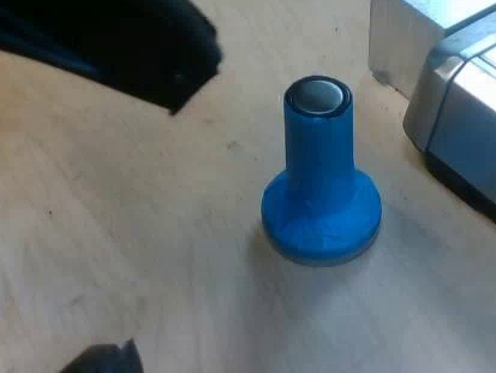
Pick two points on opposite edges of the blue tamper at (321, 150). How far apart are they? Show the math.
Actual size ≈ 7.5 cm
Opposite edges: (321, 76), (321, 264)
Size in pixels = 264 - 76 = 188 px
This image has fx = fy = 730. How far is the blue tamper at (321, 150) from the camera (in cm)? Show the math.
Depth = focal length × actual size / size in pixels = 730 × 7.5 / 188 = 29.1 cm
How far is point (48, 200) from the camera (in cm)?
32.7
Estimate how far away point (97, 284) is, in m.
0.30
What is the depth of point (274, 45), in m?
0.40
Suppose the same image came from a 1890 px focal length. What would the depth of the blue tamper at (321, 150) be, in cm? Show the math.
Depth = focal length × actual size / size in pixels = 1890 × 7.5 / 188 = 75.4 cm
